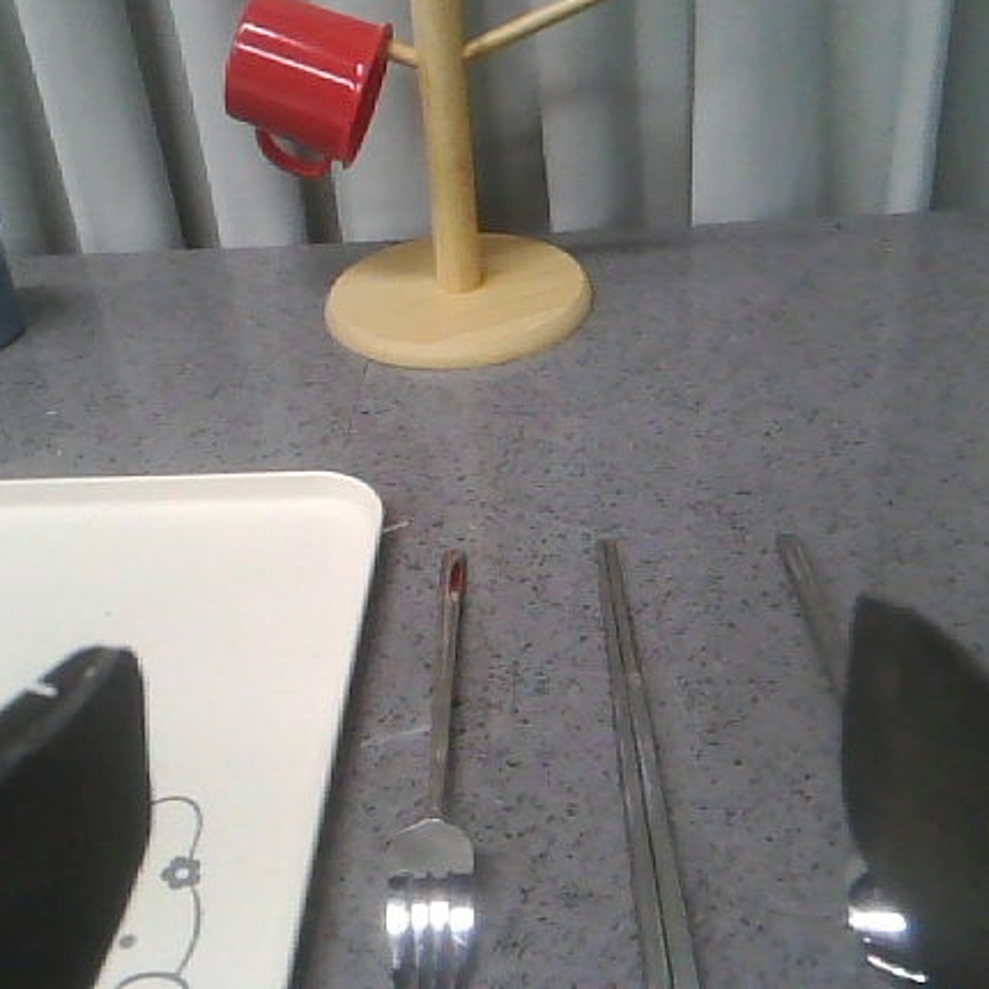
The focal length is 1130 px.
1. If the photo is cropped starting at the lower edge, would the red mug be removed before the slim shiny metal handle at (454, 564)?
no
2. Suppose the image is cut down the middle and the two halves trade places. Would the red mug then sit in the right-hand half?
yes
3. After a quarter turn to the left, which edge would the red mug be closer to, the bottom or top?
bottom
